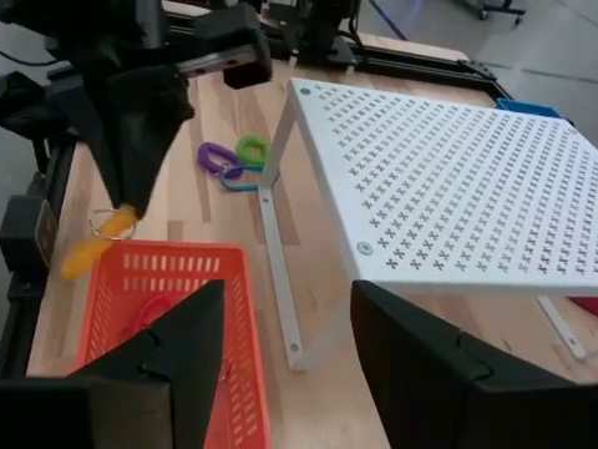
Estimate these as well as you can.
Q: Do I correct left or right to get aligned with the orange tray seen at (146, 272)?
A: Left.
Q: remaining TCP advance to the orange tray seen at (146, 272)?
A: 7.6 in.
